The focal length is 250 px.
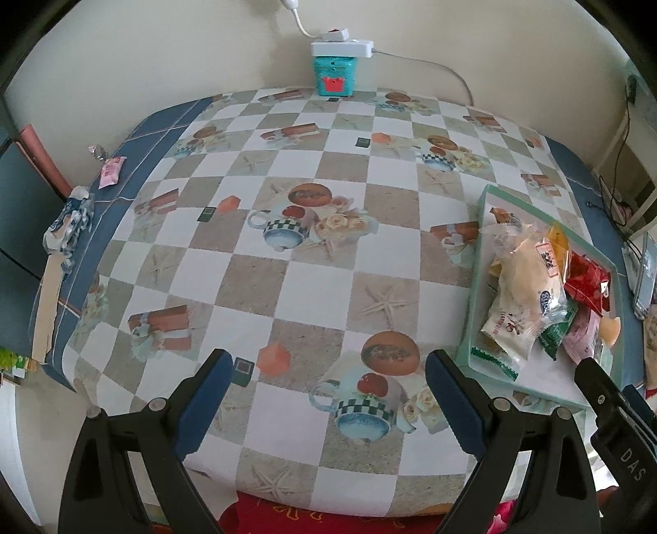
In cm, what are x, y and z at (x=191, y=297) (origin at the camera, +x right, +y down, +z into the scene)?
(-14.5, 1.6, 24.2)

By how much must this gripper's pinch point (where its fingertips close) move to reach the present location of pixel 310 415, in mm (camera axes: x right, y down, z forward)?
(-14, 76, 59)

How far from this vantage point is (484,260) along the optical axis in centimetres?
23.3

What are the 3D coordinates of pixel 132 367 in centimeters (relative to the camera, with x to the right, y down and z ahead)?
(-21.8, 9.6, 20.7)

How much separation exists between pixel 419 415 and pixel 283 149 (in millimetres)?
373

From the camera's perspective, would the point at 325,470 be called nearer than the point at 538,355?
Yes

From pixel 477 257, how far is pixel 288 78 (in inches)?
21.20

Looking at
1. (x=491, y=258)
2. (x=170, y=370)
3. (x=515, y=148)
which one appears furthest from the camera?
(x=515, y=148)

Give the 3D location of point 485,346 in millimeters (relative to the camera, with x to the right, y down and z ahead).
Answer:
(146, 59, 195)

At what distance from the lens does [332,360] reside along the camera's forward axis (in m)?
0.211

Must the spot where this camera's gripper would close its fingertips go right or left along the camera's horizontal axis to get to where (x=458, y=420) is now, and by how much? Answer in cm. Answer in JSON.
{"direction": "right", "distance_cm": 4.8}

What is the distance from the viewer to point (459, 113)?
378mm

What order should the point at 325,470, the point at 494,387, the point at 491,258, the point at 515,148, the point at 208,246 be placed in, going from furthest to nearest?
the point at 515,148 > the point at 208,246 > the point at 491,258 > the point at 494,387 > the point at 325,470

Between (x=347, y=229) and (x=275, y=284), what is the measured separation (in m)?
0.095

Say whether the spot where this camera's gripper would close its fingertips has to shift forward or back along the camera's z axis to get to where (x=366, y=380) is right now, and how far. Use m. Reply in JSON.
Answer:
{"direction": "forward", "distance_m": 0.071}

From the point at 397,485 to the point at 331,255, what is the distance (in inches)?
8.96

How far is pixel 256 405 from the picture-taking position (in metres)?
0.194

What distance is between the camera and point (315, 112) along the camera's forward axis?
0.379 metres

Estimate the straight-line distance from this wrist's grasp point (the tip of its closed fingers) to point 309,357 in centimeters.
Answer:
8.9

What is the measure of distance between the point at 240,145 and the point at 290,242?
0.734 feet

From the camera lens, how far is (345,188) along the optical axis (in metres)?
0.292

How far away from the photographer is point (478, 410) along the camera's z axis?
6.3cm

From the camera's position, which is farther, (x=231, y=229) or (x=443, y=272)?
(x=231, y=229)

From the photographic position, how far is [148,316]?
234 mm

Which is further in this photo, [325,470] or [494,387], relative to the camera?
[494,387]

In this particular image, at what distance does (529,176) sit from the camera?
30.2cm

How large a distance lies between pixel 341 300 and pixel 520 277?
161mm
